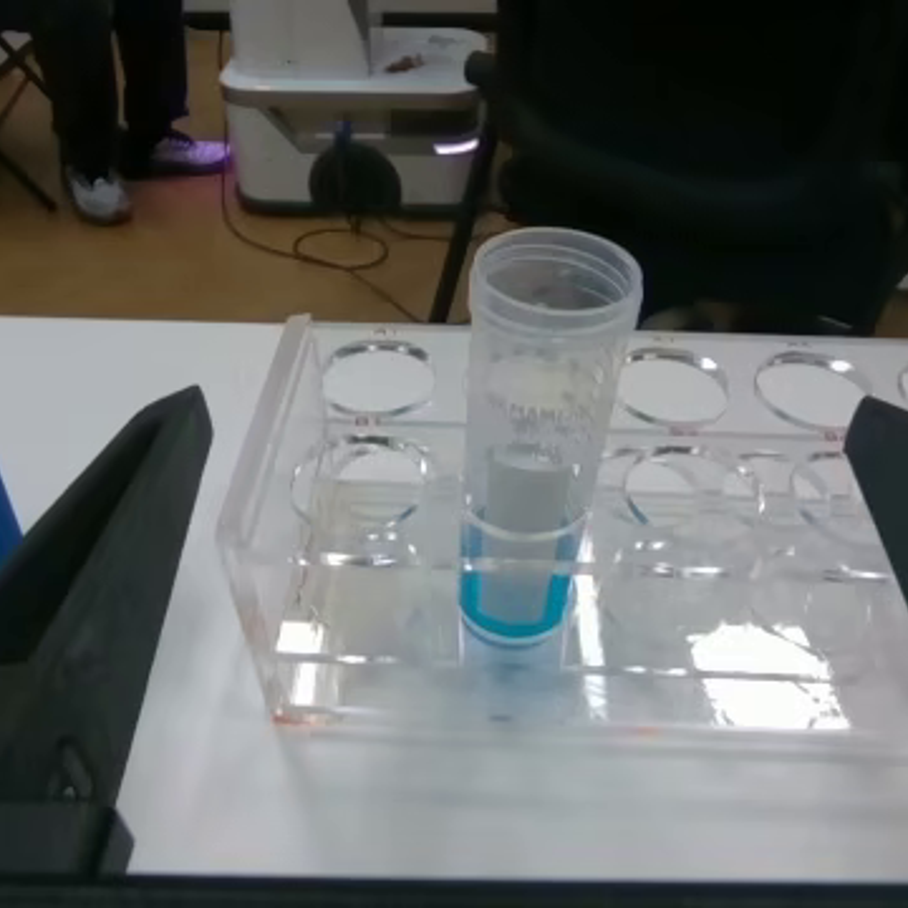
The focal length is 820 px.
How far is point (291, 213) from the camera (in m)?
1.867
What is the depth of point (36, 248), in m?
1.757
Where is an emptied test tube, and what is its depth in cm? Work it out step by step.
Location: (553, 276)
Edge pixels: (468, 436), (604, 440)
Apparent span = sqrt((604 - 468)^2 + (440 - 436)^2) = 136 px
Actual span ≈ 2.6 cm
Distance from the camera = focal length * actual span / apparent span = 820 * 2.6 / 136 = 15.7 cm
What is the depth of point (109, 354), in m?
0.322
